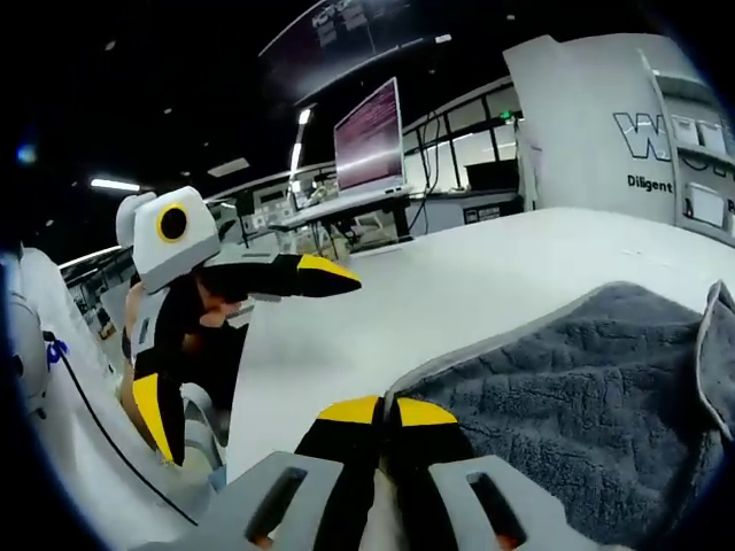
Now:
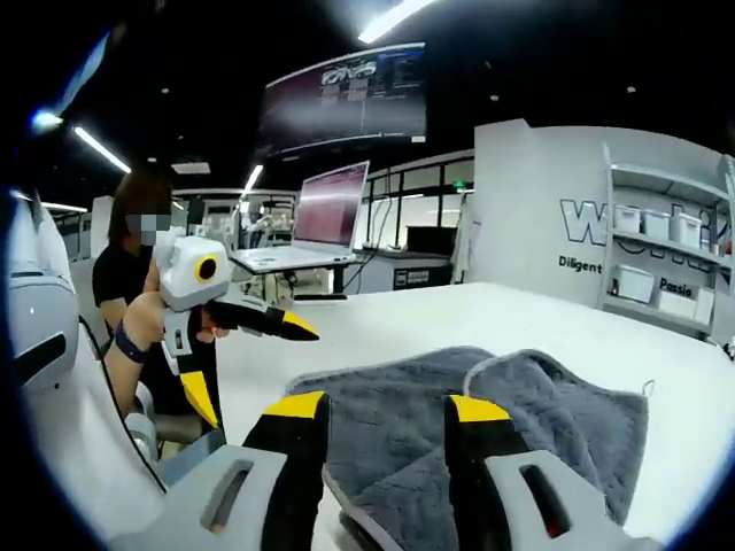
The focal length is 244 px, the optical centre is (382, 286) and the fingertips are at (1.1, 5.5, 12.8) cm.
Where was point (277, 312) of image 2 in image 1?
[289, 259]
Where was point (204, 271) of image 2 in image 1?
[171, 228]
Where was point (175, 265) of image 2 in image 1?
[134, 233]
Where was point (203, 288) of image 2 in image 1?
[178, 252]
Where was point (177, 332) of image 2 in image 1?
[145, 321]
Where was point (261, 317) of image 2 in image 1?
[270, 272]
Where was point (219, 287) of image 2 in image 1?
[204, 246]
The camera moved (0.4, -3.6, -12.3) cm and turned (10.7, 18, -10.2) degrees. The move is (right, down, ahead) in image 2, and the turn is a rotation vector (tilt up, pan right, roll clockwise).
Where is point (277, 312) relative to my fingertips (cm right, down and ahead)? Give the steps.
Match in image 1: (289, 259)
Lens distortion: small
Without the rotation = (289, 259) rotated by (-10.7, -18, 10.2) degrees = (191, 277)
Shift in x = 191 - 277 = -86 px
Pixels from centre = 191 - 382 = -191 px
Depth = (focal length · move right - pixels from centre · move ahead) / shift = (244 · 0.4 - (-191) · (-12.3)) / (-86) = (97.6 - 2349.3) / (-86) = -2251.7 / (-86) = 26.2 cm
Right of the camera ≈ -12.1 cm
Down from the camera ≈ 3.0 cm
Offset = (right, down, depth) - fingertips = (-12.1, 3.0, 26.2) - (1.1, 5.5, 12.8) = (-13.2, -2.5, 13.4) cm
Between the fingers? no
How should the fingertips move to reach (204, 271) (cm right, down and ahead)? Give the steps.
Match in image 1: (171, 228)
Lens distortion: too large to triangulate
Depth by eye ≈ 18.7 cm
Right of the camera ≈ -16.9 cm
Down from the camera ≈ -1.5 cm
Offset = (right, down, depth) - fingertips = (-16.9, -1.5, 18.7) - (1.1, 5.5, 12.8) = (-18.0, -7.0, 5.9) cm
Between the fingers? no
